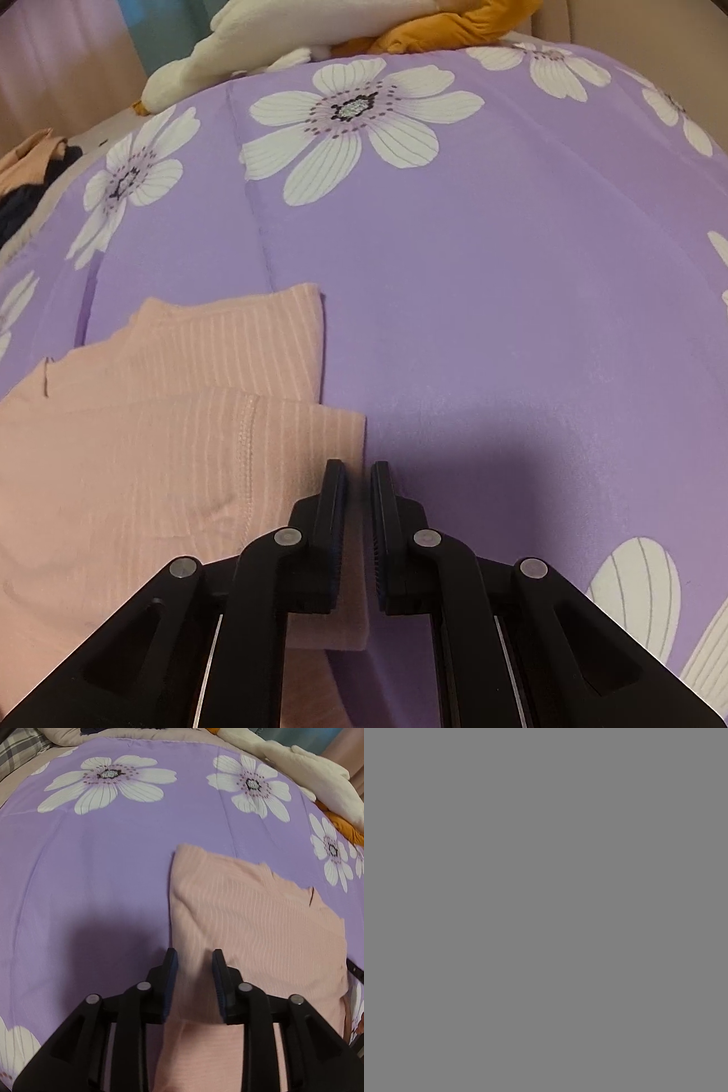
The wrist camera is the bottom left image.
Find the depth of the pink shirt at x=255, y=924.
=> It's 16.9 centimeters away.
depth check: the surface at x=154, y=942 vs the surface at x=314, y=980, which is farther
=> the surface at x=314, y=980
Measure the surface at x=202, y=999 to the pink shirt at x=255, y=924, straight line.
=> My estimate is 9.7 centimeters.
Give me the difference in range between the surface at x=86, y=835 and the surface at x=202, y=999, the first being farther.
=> by 4.1 centimeters
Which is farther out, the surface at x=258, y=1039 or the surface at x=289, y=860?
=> The surface at x=289, y=860.
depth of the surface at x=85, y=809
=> Depth: 17.3 centimeters.
